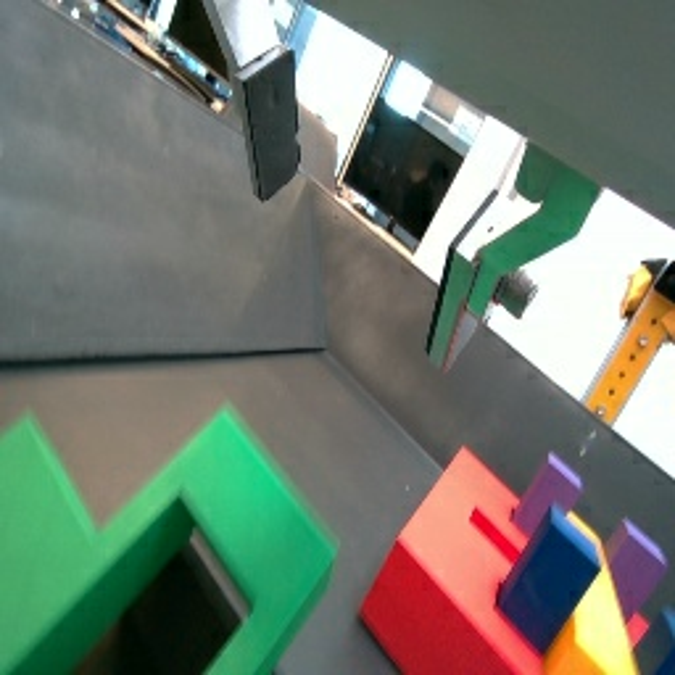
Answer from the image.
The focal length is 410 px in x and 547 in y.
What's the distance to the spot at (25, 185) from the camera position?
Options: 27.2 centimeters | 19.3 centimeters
27.2 centimeters
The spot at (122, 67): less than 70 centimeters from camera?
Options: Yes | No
Yes
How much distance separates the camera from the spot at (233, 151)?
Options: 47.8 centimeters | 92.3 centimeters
47.8 centimeters
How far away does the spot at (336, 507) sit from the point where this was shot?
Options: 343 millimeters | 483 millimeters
343 millimeters
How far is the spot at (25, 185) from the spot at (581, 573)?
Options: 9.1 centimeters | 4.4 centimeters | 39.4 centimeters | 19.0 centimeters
39.4 centimeters
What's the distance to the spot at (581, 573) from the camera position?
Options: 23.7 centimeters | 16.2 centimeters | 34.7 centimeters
23.7 centimeters
